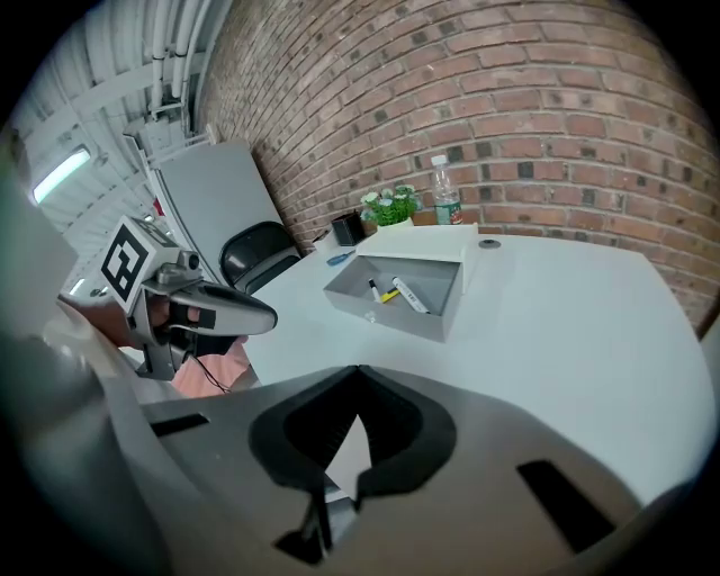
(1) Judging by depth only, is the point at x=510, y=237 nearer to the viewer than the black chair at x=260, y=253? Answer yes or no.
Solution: yes
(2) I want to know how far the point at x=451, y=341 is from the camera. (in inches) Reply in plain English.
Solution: It's 9 in away.
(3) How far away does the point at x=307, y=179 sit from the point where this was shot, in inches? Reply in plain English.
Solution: Roughly 29 in.
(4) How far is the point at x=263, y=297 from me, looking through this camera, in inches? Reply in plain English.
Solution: Roughly 22 in from the viewpoint.
